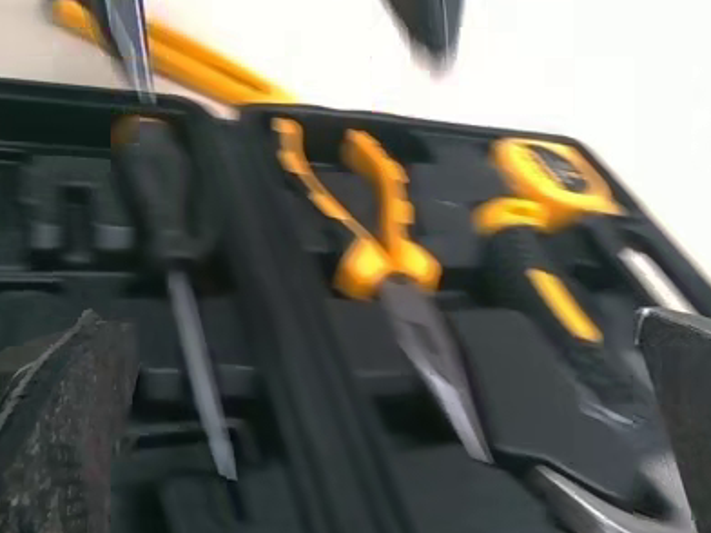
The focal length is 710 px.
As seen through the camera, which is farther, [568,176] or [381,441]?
[568,176]

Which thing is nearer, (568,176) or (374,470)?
(374,470)

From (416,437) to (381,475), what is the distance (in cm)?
2.7

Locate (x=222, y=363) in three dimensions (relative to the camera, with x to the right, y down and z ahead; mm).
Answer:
(-37, 27, 197)

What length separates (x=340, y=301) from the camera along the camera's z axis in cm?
22.2

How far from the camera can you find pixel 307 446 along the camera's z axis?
17.8 centimetres

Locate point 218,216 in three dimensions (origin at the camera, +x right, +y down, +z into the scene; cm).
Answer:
(-4.6, -1.6, 23.7)

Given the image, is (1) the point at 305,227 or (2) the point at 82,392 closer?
(2) the point at 82,392

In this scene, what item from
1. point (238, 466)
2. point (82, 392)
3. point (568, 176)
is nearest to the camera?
point (82, 392)

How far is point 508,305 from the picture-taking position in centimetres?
25.4

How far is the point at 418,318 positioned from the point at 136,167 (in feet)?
0.353

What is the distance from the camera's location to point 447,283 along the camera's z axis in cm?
26.4

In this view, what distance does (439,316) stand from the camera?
0.764 feet

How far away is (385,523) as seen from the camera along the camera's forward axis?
0.168 meters

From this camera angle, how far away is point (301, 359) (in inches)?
7.81

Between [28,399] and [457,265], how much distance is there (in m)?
0.209

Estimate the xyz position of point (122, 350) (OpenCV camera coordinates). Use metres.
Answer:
(-0.032, 0.012, 0.098)

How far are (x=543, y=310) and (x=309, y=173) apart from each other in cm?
10.1

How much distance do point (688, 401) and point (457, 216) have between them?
19.8cm

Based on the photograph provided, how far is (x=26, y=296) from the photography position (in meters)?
0.206

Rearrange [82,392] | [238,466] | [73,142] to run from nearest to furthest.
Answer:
[82,392]
[238,466]
[73,142]

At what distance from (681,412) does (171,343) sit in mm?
140

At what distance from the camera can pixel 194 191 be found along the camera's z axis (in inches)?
9.68
